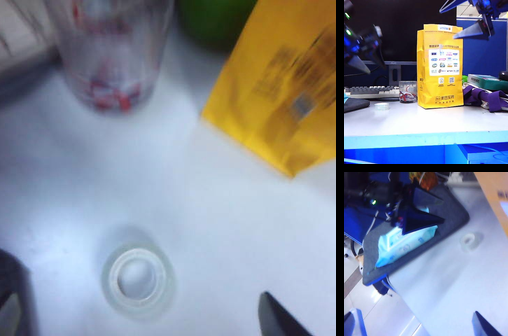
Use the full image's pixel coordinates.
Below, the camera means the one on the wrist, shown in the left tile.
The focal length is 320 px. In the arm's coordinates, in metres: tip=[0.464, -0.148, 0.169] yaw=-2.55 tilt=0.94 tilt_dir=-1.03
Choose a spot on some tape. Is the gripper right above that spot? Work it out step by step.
Tape: pixel (138, 281)
Where the gripper would land: (137, 307)
Gap right in the picture ≈ 0.000 m
Gap up in the picture ≈ 0.016 m
Picture right, in the arm's axes = (cos(yaw), sin(yaw)) = (cos(-2.55), sin(-2.55)) = (-0.830, -0.558)
Picture up, in the arm's axes = (-sin(yaw), cos(yaw)) = (0.558, -0.830)
Move = gap right · picture right + gap up · picture up = 0.000 · (-0.830, -0.558) + 0.016 · (0.558, -0.830) = (0.009, -0.013) m
Target = tip + move = (0.464, -0.148) + (0.009, -0.013) = (0.473, -0.161) m
Distance to move = √(0.009² + (-0.013)²) = 0.016 m
Lined up (within 0.02 m)? 0.016 < 0.02, so yes
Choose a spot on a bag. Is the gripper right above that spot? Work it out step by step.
Bag: pixel (302, 92)
Where the gripper would land: (137, 307)
Gap right in the picture ≈ 0.091 m
Gap up in the picture ≈ 0.118 m
Picture right, in the arm's axes = (cos(yaw), sin(yaw)) = (cos(-2.55), sin(-2.55)) = (-0.830, -0.558)
Picture up, in the arm's axes = (-sin(yaw), cos(yaw)) = (0.558, -0.830)
Move = gap right · picture right + gap up · picture up = 0.091 · (-0.830, -0.558) + 0.118 · (0.558, -0.830) = (-0.010, -0.149) m
Target = tip + move = (0.464, -0.148) + (-0.010, -0.149) = (0.454, -0.297) m
Distance to move = √((-0.010)² + (-0.149)²) = 0.149 m
Lined up (within 0.02 m)? 0.149 ≥ 0.02, so no
